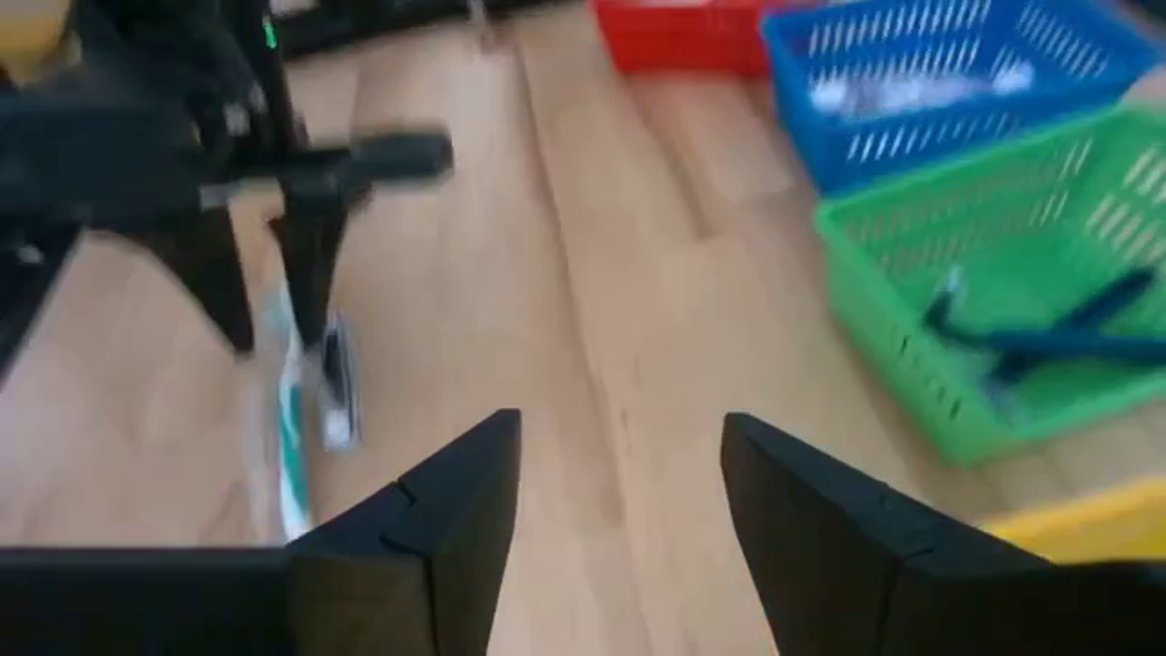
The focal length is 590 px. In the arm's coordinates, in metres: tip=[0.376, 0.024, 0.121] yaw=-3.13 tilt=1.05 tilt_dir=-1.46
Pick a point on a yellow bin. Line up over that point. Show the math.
Yellow bin: at (1106, 527)
Spot straight below the gripper: (671, 612)
Offset right in the picture ≈ 0.122 m
Offset up in the picture ≈ 0.006 m
Picture right, in the arm's axes = (cos(yaw), sin(yaw)) = (cos(-3.13), sin(-3.13)) = (-1.000, -0.012)
Picture up, in the arm's axes = (-sin(yaw), cos(yaw)) = (0.012, -1.000)
Move = offset right × picture right + offset up × picture up = 0.122 × (-1.000, -0.012) + 0.006 × (0.012, -1.000) = (-0.122, -0.007) m
Target = tip + move = (0.376, 0.024) + (-0.122, -0.007) = (0.254, 0.017) m
Distance to move = √((-0.122)² + (-0.007)²) = 0.122 m
Lined up to begin with (within 0.02 m)? 0.122 ≥ 0.02, so no
